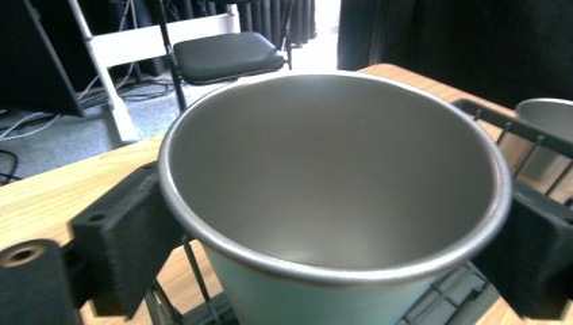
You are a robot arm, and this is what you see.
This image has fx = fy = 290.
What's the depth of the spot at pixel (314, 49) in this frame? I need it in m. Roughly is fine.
About 2.28 metres.
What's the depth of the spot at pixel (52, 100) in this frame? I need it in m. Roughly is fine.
About 1.34 metres.
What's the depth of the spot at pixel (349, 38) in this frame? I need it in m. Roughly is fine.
About 1.32 metres.
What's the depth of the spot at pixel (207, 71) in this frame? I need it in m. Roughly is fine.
About 0.95 metres.
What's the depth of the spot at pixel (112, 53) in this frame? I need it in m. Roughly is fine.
About 1.44 metres.
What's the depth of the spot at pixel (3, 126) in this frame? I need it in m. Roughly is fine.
About 1.51 metres.
